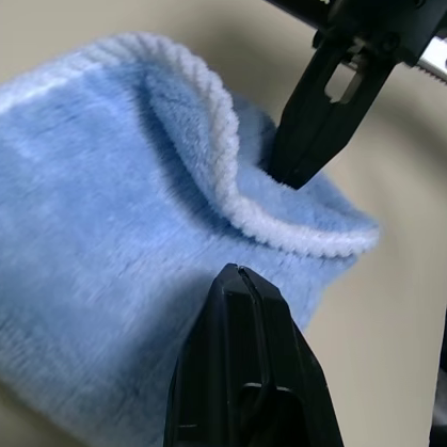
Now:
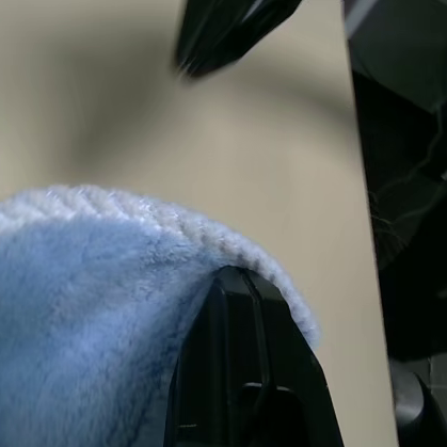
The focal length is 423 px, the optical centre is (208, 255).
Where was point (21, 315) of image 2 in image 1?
[162, 80]
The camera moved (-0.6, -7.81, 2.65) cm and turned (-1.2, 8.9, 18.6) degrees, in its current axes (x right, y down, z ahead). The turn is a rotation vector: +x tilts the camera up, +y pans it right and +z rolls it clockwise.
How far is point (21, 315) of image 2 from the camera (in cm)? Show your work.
In image 1: (162, 80)
Lens distortion: small
Without the rotation = (162, 80) rotated by (1.2, -8.9, -18.6) degrees = (36, 98)
Disparity in y = 98 - 315 = -217 px
Pixels from centre = 98 - 255 = -157 px
Depth = (focal length * move down - pixels from centre * move ahead) / disparity = (423 * (-7.81) - (-157) * 2.65) / (-217) = (-3303.63 - (-416.05)) / (-217) = -2887.58 / (-217) = 13.3 cm
